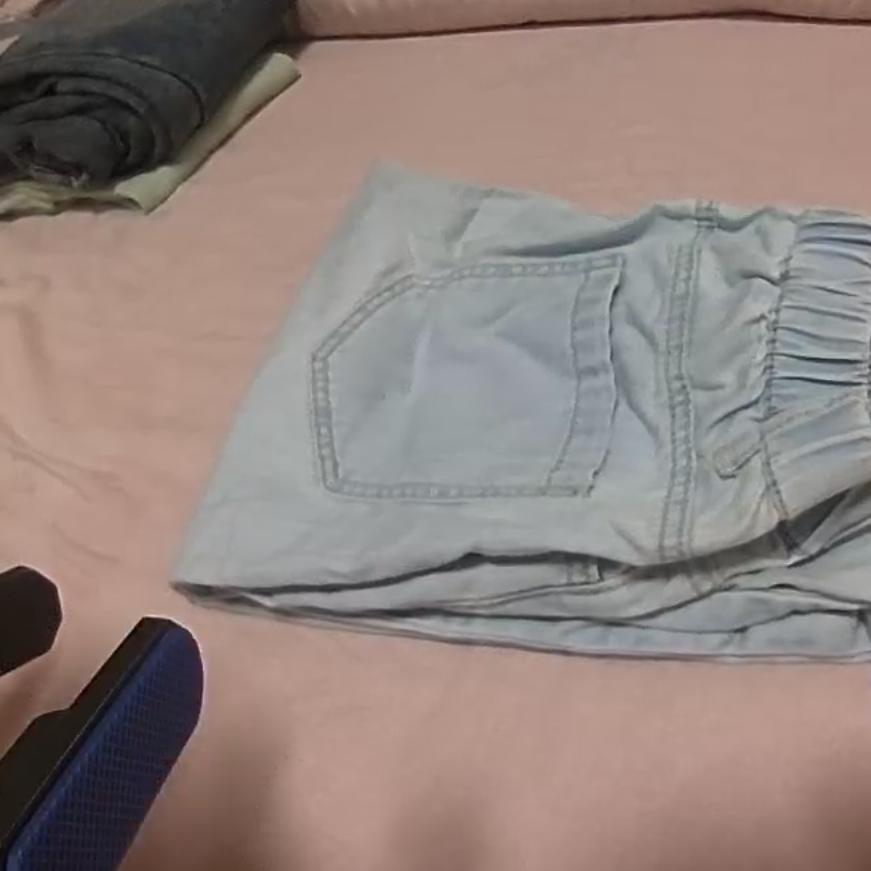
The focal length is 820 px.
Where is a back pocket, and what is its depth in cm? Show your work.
Position in the image: (471, 382)
Edges: (311, 384), (612, 374)
Apparent size = sqrt((612 - 311)**2 + (384 - 374)**2) = 301 px
Physical size ~ 10.8 cm
Depth = focal length * physical size / apparent size = 820 * 10.8 / 301 = 29.4 cm
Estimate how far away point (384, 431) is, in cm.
28.2
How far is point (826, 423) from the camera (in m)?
0.206
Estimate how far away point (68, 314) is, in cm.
40.7
